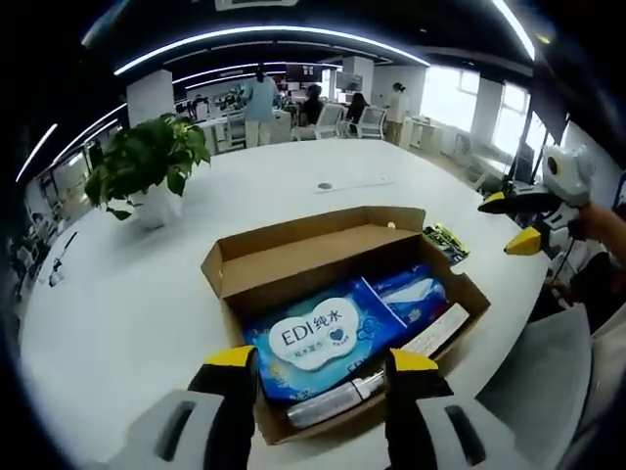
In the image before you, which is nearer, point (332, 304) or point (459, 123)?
point (332, 304)

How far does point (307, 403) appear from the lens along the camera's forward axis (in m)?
0.17

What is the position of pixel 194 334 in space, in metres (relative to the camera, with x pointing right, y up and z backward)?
(-0.189, -0.117, -0.244)

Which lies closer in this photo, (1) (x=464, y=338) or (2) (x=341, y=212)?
(1) (x=464, y=338)

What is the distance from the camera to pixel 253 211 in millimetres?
473

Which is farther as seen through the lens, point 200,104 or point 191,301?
point 200,104

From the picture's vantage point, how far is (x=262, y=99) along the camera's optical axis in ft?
6.44

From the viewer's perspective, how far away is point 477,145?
9.389ft

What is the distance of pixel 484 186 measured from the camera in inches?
66.91

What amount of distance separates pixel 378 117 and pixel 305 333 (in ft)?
10.45

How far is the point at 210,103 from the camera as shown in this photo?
11.424ft

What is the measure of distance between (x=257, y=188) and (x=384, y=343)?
52.3 cm

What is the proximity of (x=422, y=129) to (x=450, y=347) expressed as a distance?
4769 mm

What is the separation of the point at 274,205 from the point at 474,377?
54.6cm

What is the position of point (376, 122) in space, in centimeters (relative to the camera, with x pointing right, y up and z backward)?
(79.3, 194.8, -252.9)

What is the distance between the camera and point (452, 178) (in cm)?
76.9

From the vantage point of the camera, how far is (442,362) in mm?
228
